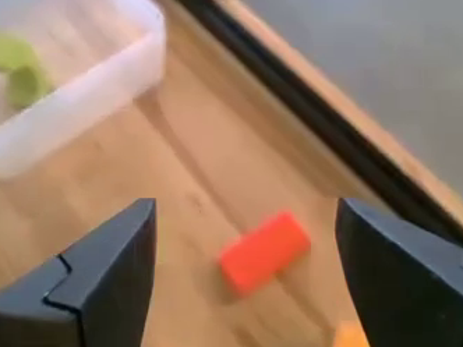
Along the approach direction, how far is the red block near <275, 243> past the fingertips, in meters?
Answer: about 0.166 meters
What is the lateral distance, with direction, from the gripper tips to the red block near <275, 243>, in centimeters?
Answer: right by 3.5 centimeters
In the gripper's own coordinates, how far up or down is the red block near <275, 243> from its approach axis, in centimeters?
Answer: down by 11.9 centimeters
